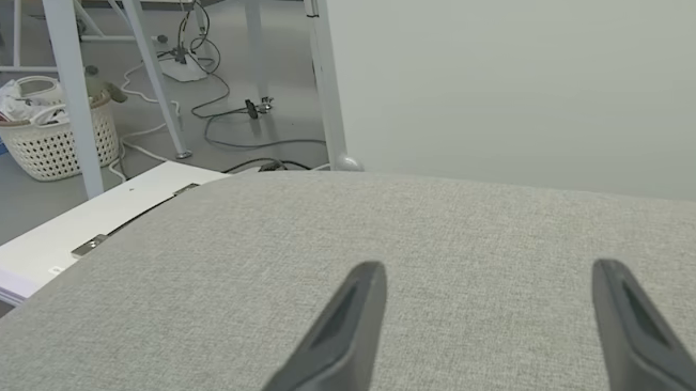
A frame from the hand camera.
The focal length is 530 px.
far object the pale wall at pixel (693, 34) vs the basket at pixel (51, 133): the basket
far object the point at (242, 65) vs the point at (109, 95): the point at (242, 65)
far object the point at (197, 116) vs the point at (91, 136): the point at (197, 116)
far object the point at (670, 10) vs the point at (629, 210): the point at (670, 10)
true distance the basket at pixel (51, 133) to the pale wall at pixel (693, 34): 126.3 centimetres
